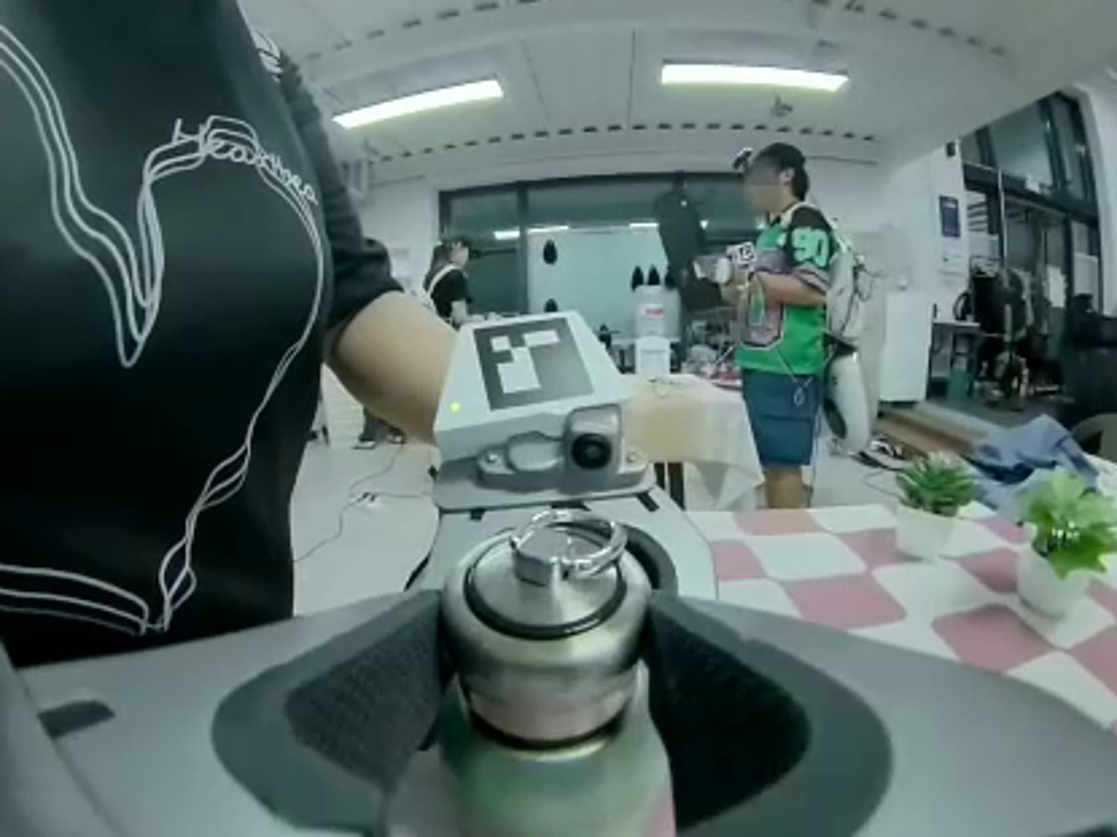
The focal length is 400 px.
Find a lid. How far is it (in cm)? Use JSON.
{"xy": [555, 579], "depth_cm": 8.6}
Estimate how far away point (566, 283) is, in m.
4.201
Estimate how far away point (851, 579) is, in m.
0.260
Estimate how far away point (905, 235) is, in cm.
311.1
